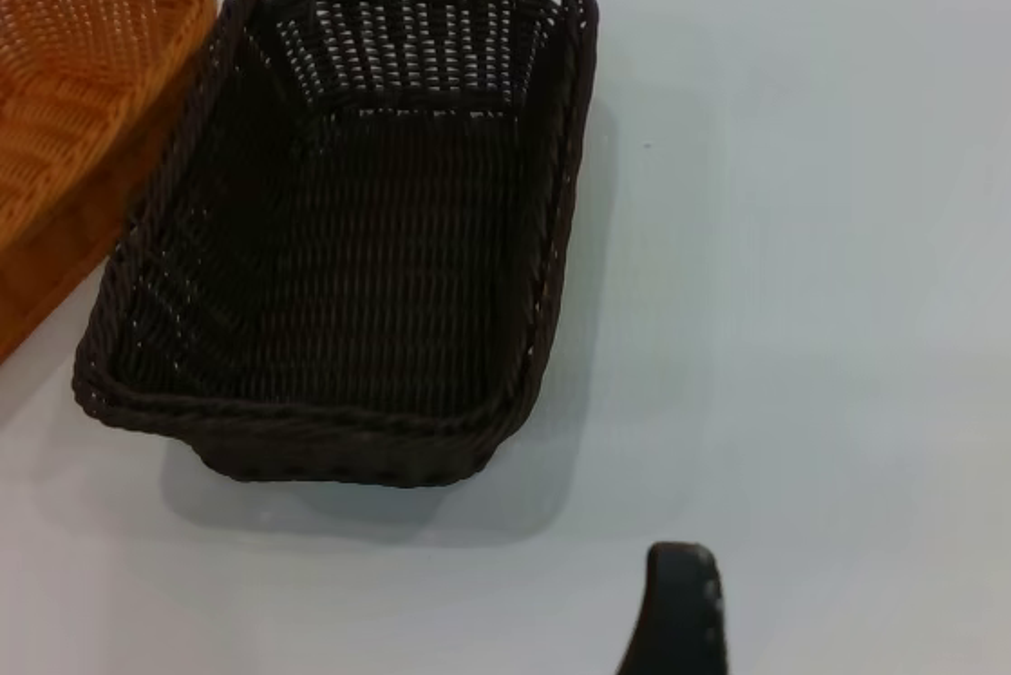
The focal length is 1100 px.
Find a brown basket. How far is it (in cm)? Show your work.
Location: (328, 304)
Endpoints: (151, 187), (564, 248)
Apparent size = √((564 − 151)² + (248 − 187)²) = 417 px
True size ≈ 20.6 cm
Depth = focal length × true size / apparent size = 1100 × 20.6 / 417 = 54.3 cm
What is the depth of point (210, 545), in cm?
52.0
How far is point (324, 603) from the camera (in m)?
0.500
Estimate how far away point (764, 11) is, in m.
0.705
